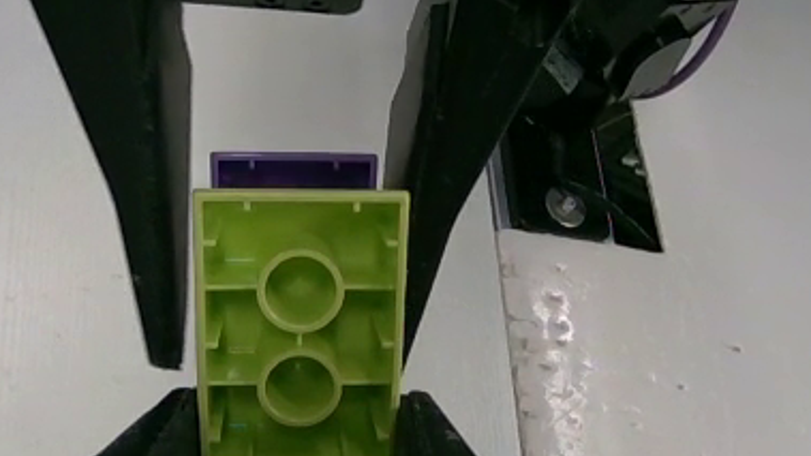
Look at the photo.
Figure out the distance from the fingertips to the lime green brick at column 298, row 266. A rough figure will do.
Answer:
3 centimetres
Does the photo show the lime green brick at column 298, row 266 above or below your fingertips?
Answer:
above
